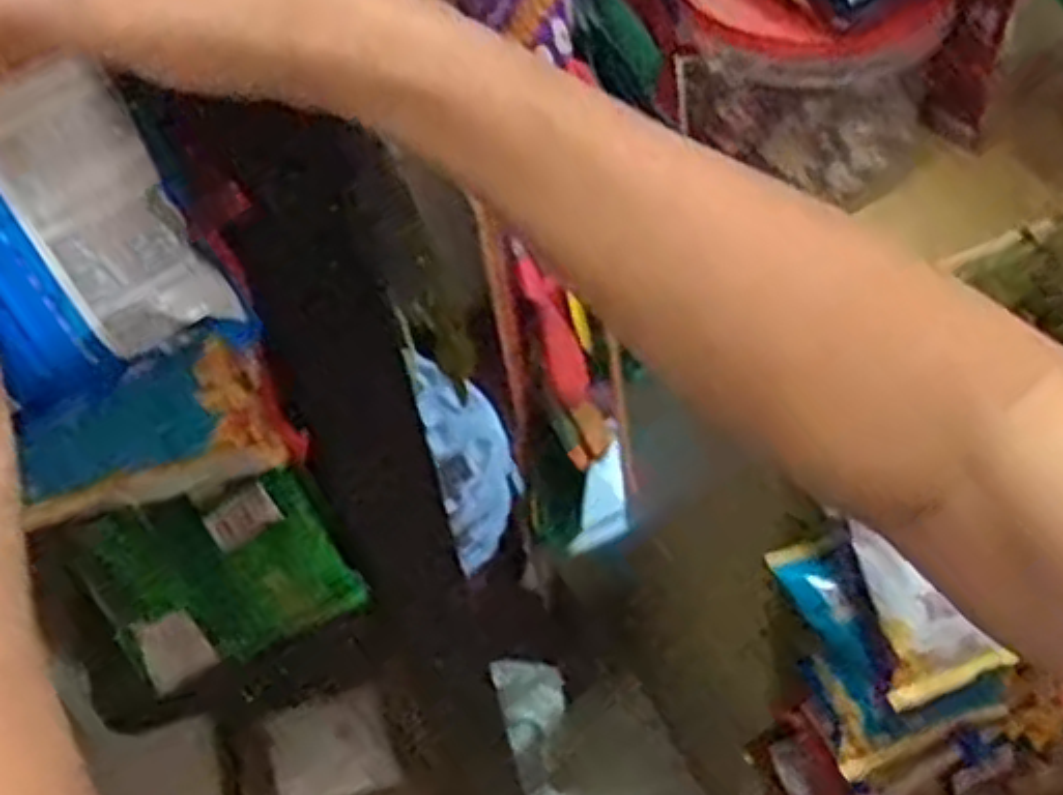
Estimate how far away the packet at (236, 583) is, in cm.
55.3
